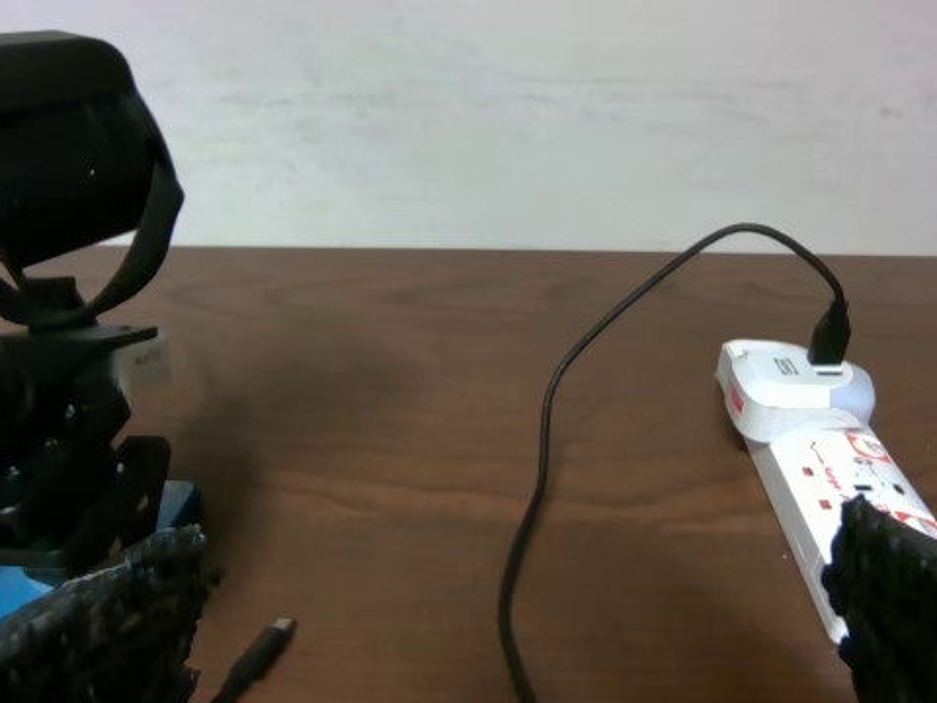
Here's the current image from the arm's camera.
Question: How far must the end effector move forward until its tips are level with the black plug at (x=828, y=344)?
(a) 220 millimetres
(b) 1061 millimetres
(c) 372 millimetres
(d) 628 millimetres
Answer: a

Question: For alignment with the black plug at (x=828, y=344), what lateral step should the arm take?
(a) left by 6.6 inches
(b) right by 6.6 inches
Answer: b

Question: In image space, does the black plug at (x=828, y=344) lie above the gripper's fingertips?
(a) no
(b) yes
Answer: b

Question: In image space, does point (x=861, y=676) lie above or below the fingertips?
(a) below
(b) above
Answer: a

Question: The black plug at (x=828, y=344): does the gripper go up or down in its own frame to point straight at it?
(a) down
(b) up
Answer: a

